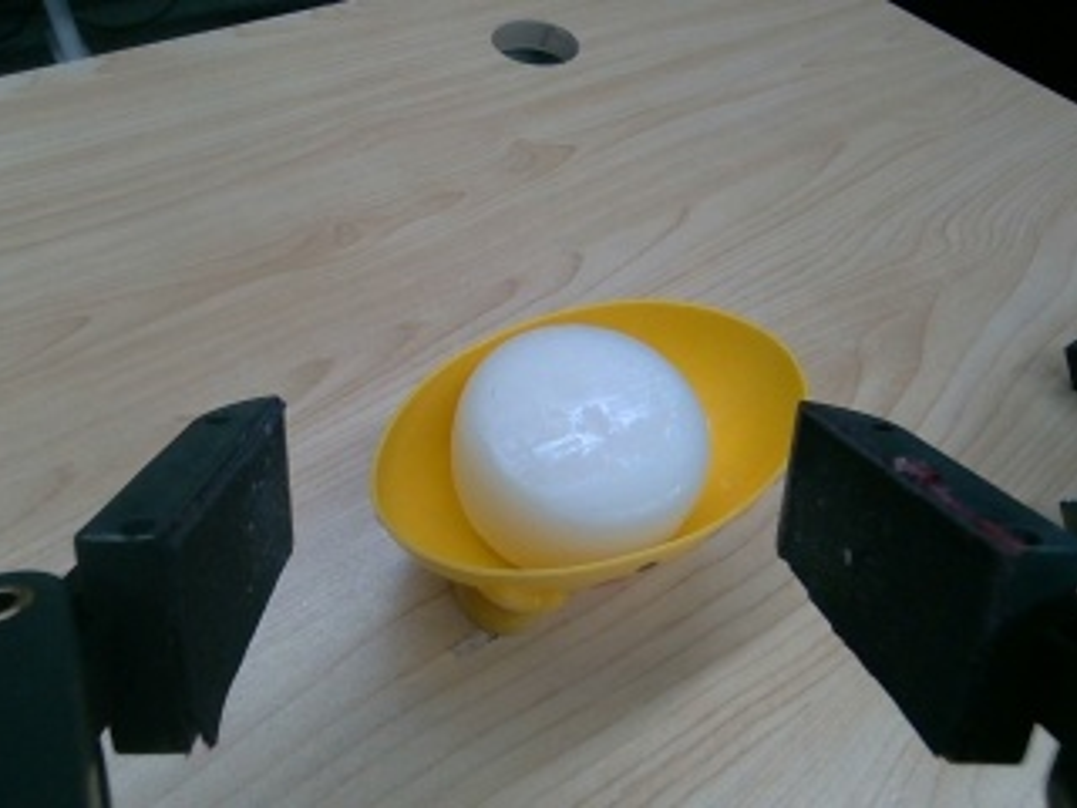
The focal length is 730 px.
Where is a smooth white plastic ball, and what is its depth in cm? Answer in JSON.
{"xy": [580, 442], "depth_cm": 17.5}
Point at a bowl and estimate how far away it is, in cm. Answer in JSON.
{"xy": [738, 368], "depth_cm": 21.6}
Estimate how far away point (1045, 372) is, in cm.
29.1
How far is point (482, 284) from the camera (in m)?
0.295
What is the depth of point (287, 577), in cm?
21.7
